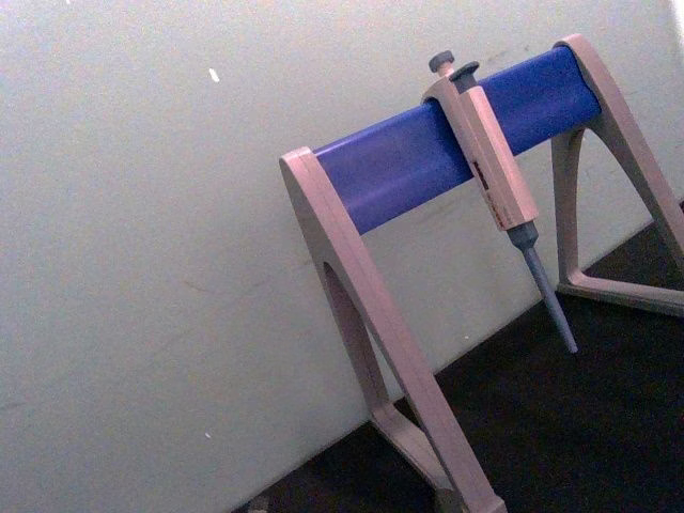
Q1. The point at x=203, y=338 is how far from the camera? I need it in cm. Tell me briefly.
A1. The point at x=203, y=338 has a depth from the camera of 37.6 cm.

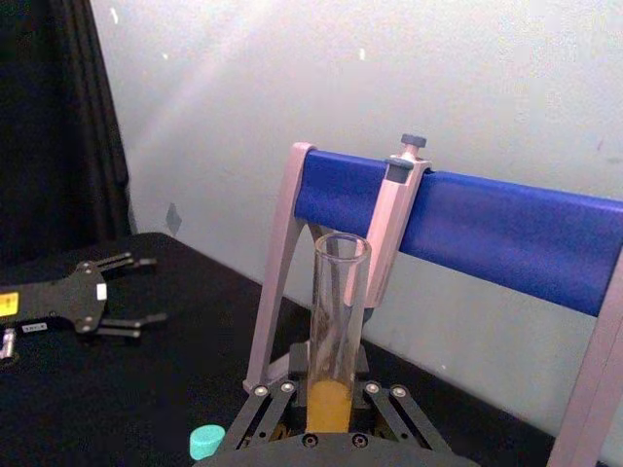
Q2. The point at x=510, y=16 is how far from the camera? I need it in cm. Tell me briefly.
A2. The point at x=510, y=16 has a depth from the camera of 32.7 cm.

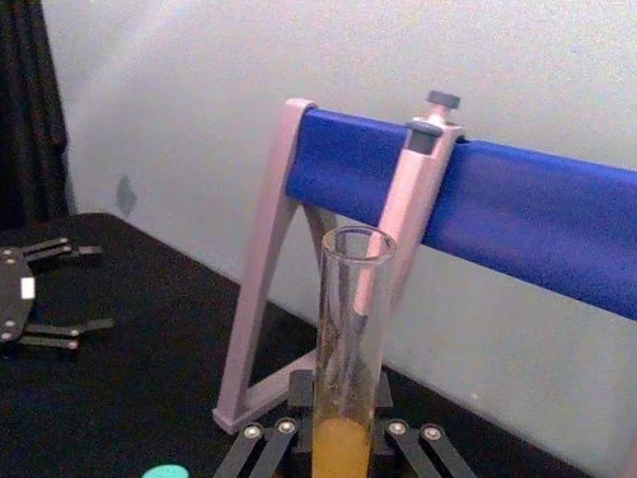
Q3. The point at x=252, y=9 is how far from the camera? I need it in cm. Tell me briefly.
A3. The point at x=252, y=9 has a depth from the camera of 52.9 cm.

